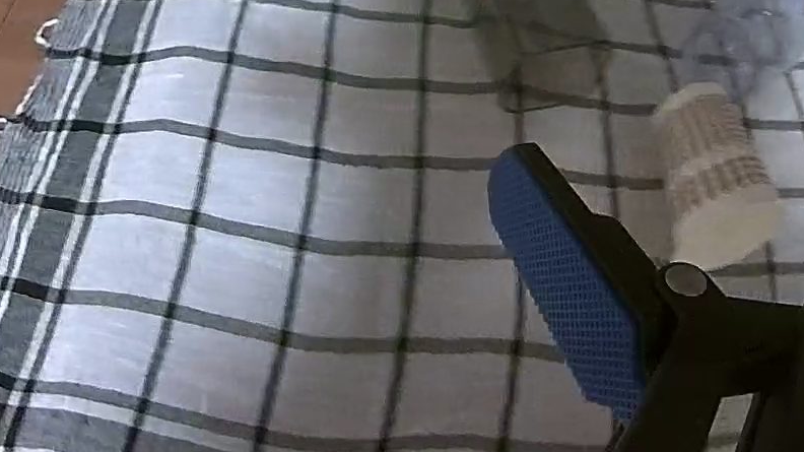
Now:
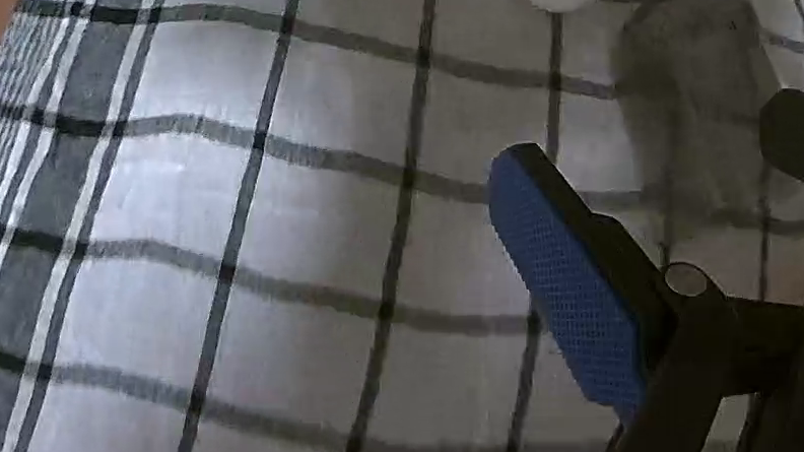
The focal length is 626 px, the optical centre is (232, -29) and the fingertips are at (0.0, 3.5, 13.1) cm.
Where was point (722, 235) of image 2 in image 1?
[562, 112]
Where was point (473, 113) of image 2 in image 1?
[368, 38]
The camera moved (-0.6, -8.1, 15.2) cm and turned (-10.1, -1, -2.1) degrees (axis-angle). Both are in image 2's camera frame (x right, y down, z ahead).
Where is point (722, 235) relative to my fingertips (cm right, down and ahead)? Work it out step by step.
In image 1: (562, 112)
Lens distortion: too large to triangulate
Depth by eye ≈ 19.1 cm
Right of the camera ≈ 21.3 cm
Down from the camera ≈ 11.5 cm
From the fingertips = (right, down, depth) - fingertips = (21.3, 11.5, 19.1) - (0.0, 3.5, 13.1) = (21.3, 8.0, 6.0) cm
Between the fingers? no
